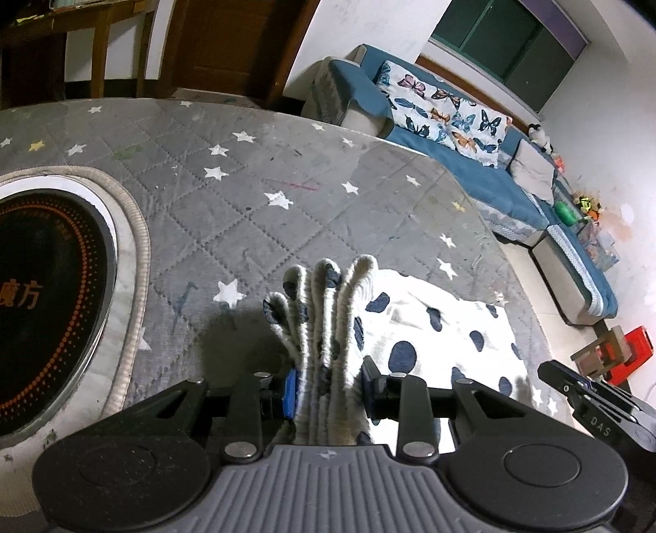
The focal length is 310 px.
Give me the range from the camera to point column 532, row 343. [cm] 28.3 cm
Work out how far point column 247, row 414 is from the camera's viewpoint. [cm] 7.5 cm
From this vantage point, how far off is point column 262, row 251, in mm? 218 mm
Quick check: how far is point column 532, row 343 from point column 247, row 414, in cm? 32.6 cm
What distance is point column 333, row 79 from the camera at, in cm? 130.9 cm
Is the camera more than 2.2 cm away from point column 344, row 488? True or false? true
